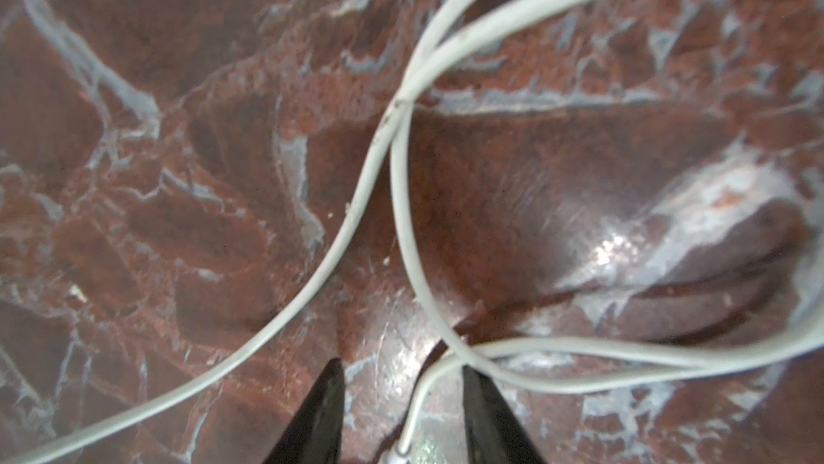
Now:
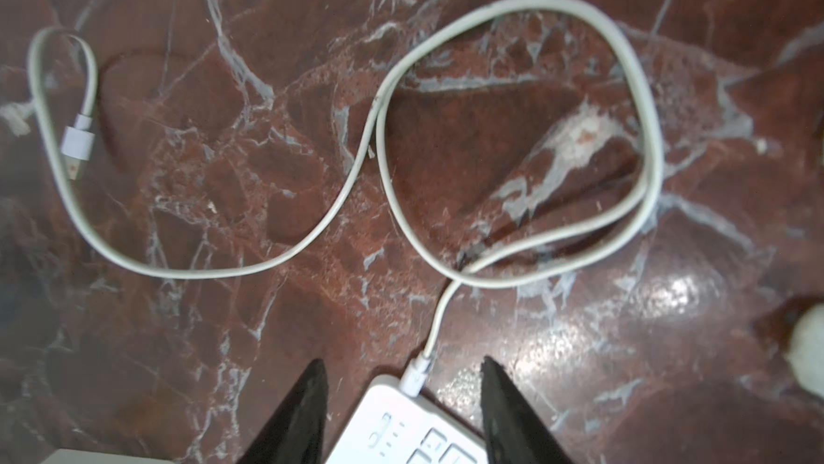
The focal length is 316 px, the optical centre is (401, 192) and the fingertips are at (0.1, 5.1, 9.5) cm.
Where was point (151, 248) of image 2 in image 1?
out of view
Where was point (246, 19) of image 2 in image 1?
out of view
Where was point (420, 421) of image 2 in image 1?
out of view
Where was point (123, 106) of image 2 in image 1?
out of view
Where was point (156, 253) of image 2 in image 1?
out of view
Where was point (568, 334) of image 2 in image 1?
[650, 458]
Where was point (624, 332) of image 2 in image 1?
[730, 456]
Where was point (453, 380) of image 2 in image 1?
out of view
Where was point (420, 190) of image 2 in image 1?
[438, 274]
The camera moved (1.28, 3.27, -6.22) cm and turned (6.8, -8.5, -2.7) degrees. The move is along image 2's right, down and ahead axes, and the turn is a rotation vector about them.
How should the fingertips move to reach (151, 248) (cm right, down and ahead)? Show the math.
Match in image 1: out of view, so can't triangulate
Depth by eye ≈ 20.1 cm
Right of the camera ≈ -15.9 cm
Down from the camera ≈ 3.3 cm
Offset = (right, down, depth) - fingertips = (-15.9, 3.3, 20.1) - (0.1, 5.1, 9.5) = (-16.0, -1.8, 10.6) cm
Between the fingers? no
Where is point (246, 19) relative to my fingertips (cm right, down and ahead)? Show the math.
Match in image 1: out of view, so can't triangulate
Depth by eye ≈ 15.2 cm
Right of the camera ≈ -7.5 cm
Down from the camera ≈ -7.7 cm
Offset = (right, down, depth) - fingertips = (-7.5, -7.7, 15.2) - (0.1, 5.1, 9.5) = (-7.6, -12.8, 5.7) cm
Between the fingers? no
